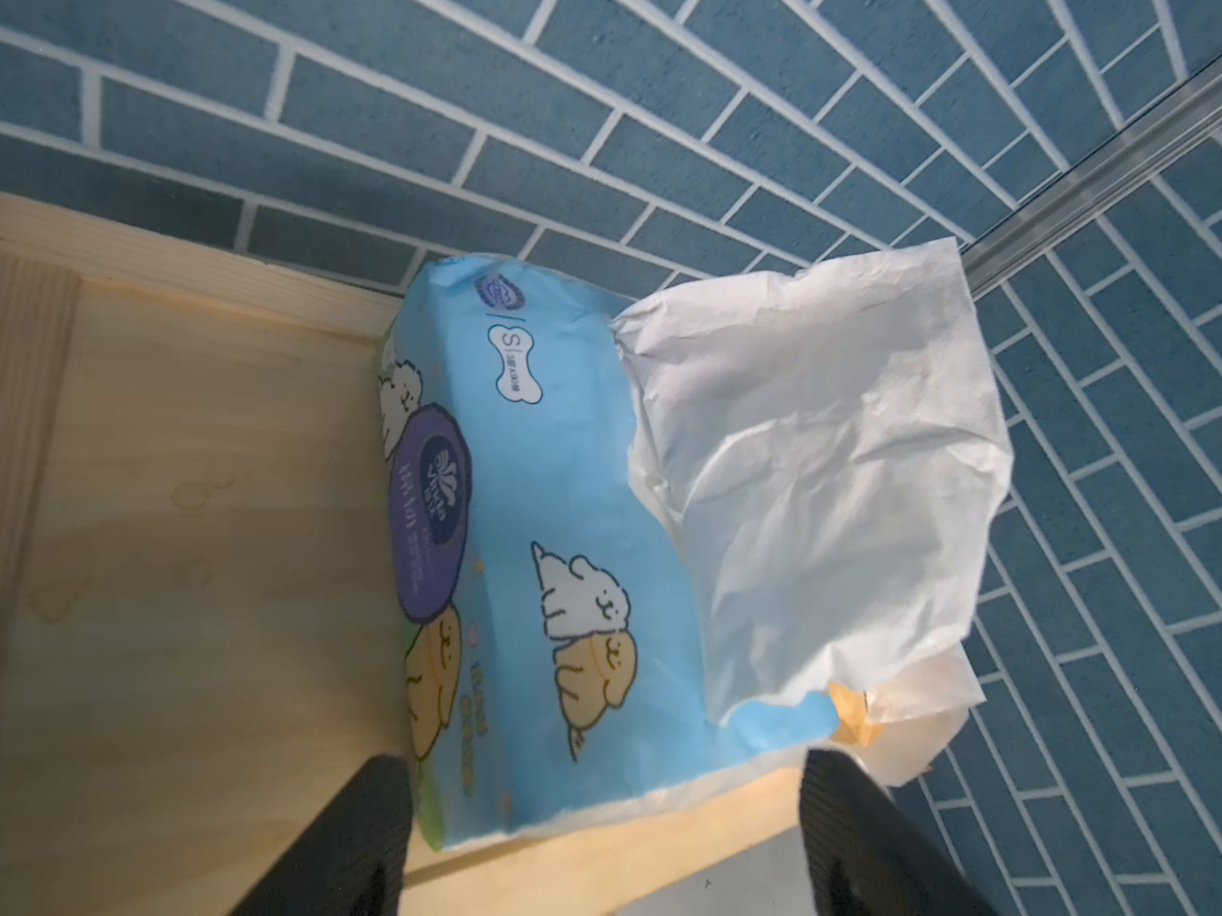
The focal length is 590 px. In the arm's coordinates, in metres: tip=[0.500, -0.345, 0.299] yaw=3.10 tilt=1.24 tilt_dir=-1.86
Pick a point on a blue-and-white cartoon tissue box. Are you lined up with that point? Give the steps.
Blue-and-white cartoon tissue box: at (556, 683)
Going straight down, the gripper lands at: (533, 785)
Gap right in the image ≈ 0.002 m
Gap up in the image ≈ 0.016 m
Image right, in the arm's axes = (cos(yaw), sin(yaw)) = (cos(3.10), sin(3.10)) = (-0.999, 0.042)
Image up, in the arm's axes = (-sin(yaw), cos(yaw)) = (-0.042, -0.999)
Move = gap right × image right + gap up × image up = 0.002 × (-0.999, 0.042) + 0.016 × (-0.042, -0.999) = (-0.003, -0.016) m
New position = tip + move = (0.500, -0.345) + (-0.003, -0.016) = (0.497, -0.361) m
Length of the move = √((-0.003)² + (-0.016)²) = 0.016 m
Lined up (within 0.02 m)? 0.016 < 0.02, so yes
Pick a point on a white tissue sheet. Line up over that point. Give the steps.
White tissue sheet: at (820, 452)
Going straight down, the gripper lands at: (533, 785)
Gap right in the image ≈ 0.054 m
Gap up in the image ≈ 0.070 m
Image right, in the arm's axes = (cos(yaw), sin(yaw)) = (cos(3.10), sin(3.10)) = (-0.999, 0.042)
Image up, in the arm's axes = (-sin(yaw), cos(yaw)) = (-0.042, -0.999)
Move = gap right × image right + gap up × image up = 0.054 × (-0.999, 0.042) + 0.070 × (-0.042, -0.999) = (-0.057, -0.068) m
New position = tip + move = (0.500, -0.345) + (-0.057, -0.068) = (0.443, -0.413) m
Length of the move = √((-0.057)² + (-0.068)²) = 0.089 m
Already lined up (within 0.02 m)? 0.089 ≥ 0.02, so no
